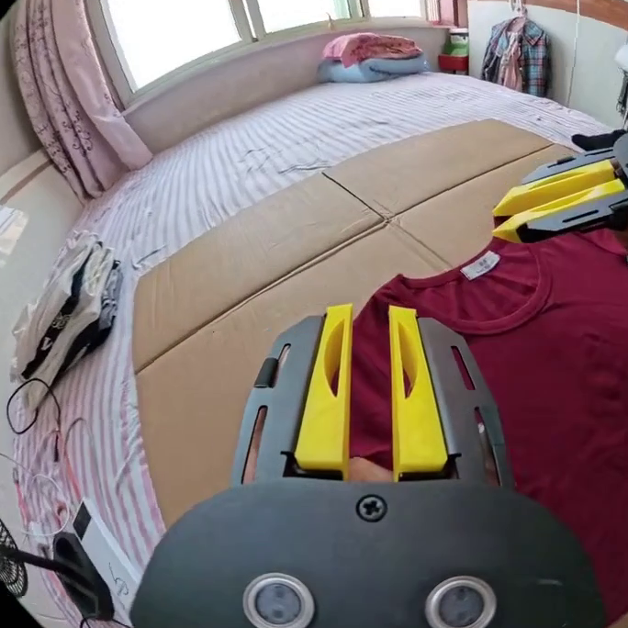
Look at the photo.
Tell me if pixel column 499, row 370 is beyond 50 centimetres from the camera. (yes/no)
No
